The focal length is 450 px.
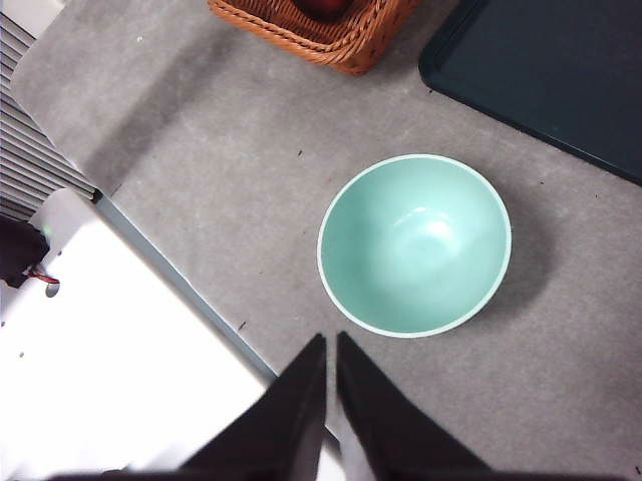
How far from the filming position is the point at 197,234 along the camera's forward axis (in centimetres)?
41.6

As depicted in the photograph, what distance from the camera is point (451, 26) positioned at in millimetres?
381

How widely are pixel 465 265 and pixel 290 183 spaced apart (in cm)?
16.7

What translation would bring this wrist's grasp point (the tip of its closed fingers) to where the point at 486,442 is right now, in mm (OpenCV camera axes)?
(95, 95, 155)

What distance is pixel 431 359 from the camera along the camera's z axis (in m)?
0.307

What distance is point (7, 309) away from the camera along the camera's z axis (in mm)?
481

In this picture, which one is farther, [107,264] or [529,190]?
[107,264]

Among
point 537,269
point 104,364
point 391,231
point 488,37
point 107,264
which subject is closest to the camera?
point 537,269

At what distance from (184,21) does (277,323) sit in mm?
383

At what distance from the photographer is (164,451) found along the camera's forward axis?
0.358 m

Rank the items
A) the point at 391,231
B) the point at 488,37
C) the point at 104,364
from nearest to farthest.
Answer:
1. the point at 391,231
2. the point at 488,37
3. the point at 104,364

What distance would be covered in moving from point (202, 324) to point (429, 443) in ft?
1.112

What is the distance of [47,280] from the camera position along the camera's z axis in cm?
46.8

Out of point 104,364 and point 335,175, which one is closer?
point 335,175

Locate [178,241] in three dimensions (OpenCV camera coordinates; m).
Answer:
(-0.140, 0.002, 0.422)

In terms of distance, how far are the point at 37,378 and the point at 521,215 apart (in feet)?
1.489

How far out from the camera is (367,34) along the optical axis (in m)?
0.339

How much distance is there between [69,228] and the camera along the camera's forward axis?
48.5cm

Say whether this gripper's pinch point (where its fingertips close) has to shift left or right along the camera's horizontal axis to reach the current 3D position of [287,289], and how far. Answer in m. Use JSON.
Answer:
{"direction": "left", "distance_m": 0.034}

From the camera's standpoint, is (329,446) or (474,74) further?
(474,74)

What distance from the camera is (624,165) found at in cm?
29.3

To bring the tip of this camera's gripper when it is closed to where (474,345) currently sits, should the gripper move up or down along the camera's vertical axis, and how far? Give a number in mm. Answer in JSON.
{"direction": "down", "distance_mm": 40}

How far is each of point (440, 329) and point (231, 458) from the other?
20.5cm

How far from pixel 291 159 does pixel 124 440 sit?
27.5 centimetres

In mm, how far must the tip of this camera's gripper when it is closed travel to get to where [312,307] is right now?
229

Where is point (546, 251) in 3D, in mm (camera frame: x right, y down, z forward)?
(144, 8, 302)

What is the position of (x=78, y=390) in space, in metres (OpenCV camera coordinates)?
(-0.225, 0.136, 0.410)
